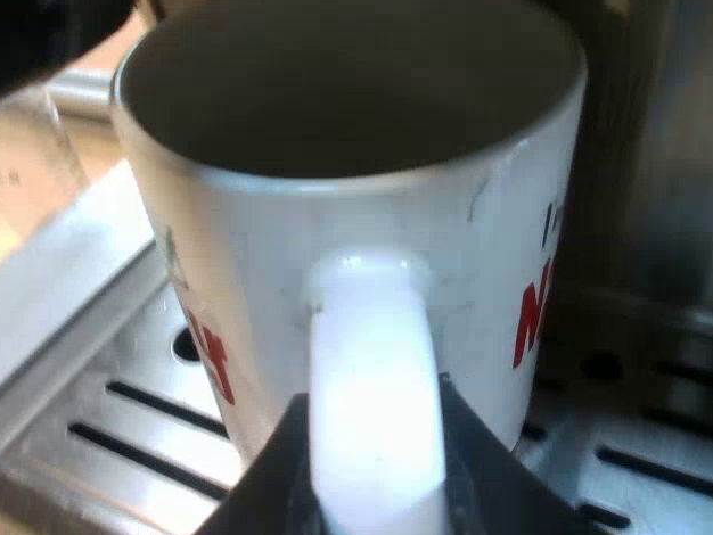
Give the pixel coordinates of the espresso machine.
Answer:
(664, 223)

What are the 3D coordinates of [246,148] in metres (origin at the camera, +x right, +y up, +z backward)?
(-0.025, 0.027, -0.157)

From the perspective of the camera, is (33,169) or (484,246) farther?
(33,169)

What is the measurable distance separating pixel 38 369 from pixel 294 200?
6.31 inches

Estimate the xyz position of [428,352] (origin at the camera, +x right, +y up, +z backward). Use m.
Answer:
(0.010, -0.011, -0.094)

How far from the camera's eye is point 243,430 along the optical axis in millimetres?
149

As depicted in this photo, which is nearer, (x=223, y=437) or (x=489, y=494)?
(x=489, y=494)

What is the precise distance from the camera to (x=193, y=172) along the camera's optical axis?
0.103 metres

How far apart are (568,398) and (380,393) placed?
107 millimetres

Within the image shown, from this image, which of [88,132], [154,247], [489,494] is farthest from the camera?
[88,132]

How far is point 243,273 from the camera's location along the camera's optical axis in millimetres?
110

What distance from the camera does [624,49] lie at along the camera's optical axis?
148mm

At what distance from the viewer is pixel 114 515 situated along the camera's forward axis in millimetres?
175

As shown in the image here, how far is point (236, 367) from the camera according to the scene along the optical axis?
0.423ft

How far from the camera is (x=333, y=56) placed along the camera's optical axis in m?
0.163

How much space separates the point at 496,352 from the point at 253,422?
5.0 cm

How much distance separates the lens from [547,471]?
0.541 ft

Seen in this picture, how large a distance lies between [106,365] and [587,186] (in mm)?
147
